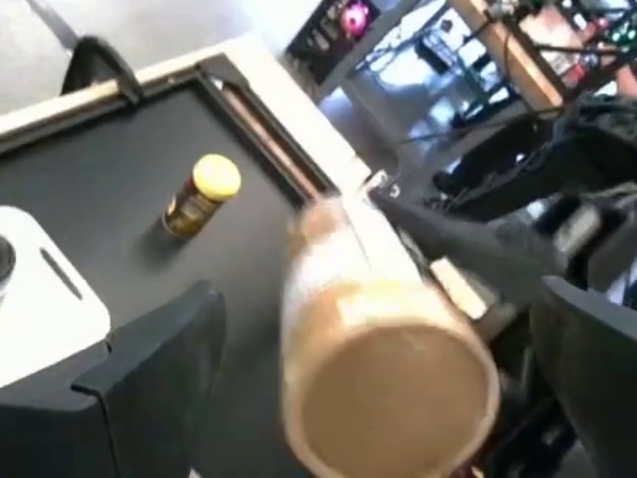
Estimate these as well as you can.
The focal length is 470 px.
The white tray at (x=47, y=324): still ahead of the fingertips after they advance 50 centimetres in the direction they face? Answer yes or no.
No.
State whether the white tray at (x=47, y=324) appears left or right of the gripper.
left
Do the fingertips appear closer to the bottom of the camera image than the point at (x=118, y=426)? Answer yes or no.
No.
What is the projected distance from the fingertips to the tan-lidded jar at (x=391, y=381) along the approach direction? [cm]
0.6
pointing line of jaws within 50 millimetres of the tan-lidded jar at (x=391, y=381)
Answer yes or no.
Yes.
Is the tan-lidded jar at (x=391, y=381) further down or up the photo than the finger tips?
Down.
